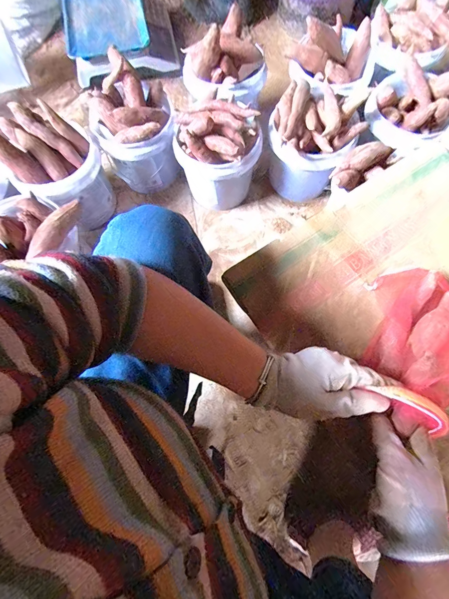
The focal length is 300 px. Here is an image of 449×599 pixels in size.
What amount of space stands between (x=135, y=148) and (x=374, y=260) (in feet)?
1.949

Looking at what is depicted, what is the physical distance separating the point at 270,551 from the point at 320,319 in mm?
337

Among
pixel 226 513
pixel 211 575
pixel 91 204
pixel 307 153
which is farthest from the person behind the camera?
pixel 91 204

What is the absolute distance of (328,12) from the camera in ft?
3.216

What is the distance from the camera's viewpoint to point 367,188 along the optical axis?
0.514 m

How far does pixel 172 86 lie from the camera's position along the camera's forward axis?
1.010 meters

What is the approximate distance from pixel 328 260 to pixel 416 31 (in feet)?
2.563

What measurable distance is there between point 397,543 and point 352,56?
1014 mm

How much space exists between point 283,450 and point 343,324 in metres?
0.397

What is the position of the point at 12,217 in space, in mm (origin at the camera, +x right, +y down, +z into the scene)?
(-455, -175, 645)

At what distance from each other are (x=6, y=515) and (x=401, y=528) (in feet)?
0.965

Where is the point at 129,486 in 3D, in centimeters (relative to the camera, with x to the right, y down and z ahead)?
(-6.3, 12.5, 20.0)

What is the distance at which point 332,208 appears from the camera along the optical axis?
1.645ft

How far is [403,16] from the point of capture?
79.2cm

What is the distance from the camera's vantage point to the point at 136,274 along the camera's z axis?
0.292m

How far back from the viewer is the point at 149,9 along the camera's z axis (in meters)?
1.094

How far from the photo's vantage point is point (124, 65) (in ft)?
2.191

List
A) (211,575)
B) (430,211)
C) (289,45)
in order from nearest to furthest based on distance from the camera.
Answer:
1. (211,575)
2. (430,211)
3. (289,45)

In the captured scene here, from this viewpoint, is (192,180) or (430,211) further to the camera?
(192,180)

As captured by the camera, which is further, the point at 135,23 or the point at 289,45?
the point at 289,45

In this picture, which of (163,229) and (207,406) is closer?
(163,229)

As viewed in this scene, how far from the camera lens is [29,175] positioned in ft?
2.333

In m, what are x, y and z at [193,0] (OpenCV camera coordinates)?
(-0.113, -1.101, 1.107)
